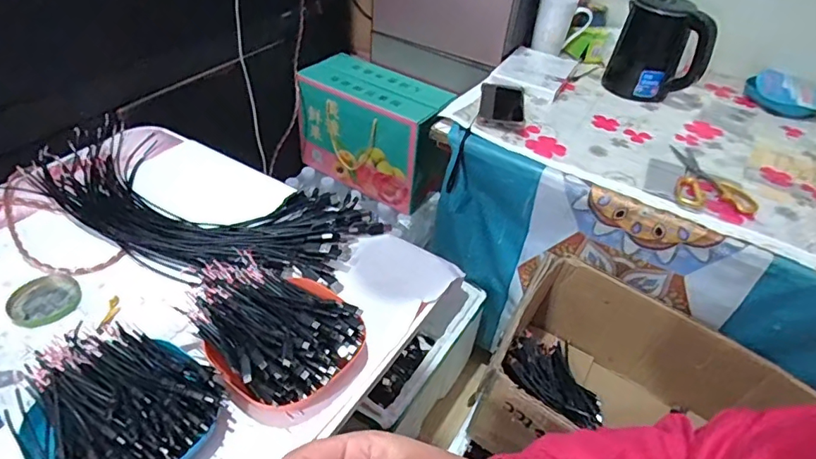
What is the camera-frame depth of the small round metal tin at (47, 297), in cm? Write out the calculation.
Opposite edges: (7, 315), (80, 286)
Real size across the view ~ 8.4 cm
Size in pixels = sqrt((80 - 7)**2 + (315 - 286)**2) = 79 px
Focal length ~ 510 px
Distance = focal length * real size / size in pixels = 510 * 8.4 / 79 = 54.2 cm
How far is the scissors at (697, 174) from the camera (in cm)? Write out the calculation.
Opposite edges: (669, 145), (756, 212)
Real size across the view ~ 17.0 cm
Size in pixels = sqrt((756 - 669)**2 + (212 - 145)**2) = 110 px
Distance = focal length * real size / size in pixels = 510 * 17.0 / 110 = 78.8 cm
